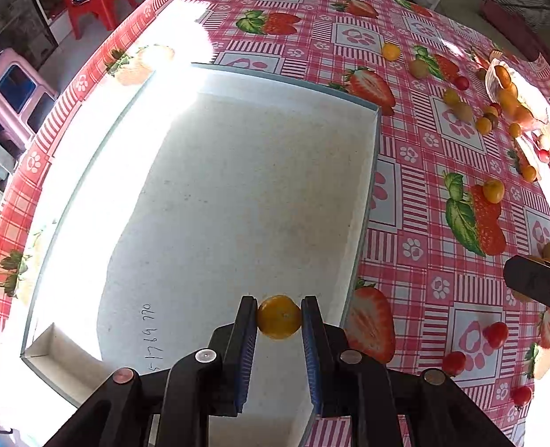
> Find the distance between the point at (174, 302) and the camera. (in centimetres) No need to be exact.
17cm or so.
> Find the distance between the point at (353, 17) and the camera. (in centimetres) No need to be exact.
32cm or so.
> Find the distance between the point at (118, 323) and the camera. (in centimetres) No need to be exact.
16cm or so.
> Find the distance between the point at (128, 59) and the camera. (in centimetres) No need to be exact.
24cm or so.
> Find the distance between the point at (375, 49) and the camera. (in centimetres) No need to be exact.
29cm or so.
